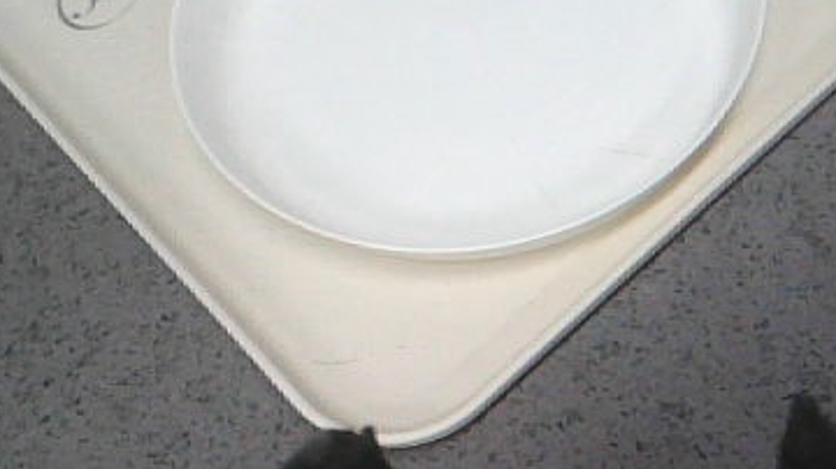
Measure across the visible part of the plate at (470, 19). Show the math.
Actual span ~ 18.3 cm
Edge pixels: (173, 22), (762, 22)
Span in the image = 762 - 173 = 589 px
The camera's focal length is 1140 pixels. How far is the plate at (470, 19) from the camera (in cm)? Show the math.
Distance = focal length * actual span / span in the image = 1140 * 18.3 / 589 = 35.4 cm
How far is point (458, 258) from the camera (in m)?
0.324
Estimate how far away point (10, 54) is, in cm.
38.1
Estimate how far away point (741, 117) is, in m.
0.343
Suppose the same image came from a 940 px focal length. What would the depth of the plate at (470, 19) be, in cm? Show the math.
Distance = focal length * actual span / span in the image = 940 * 18.3 / 589 = 29.2 cm
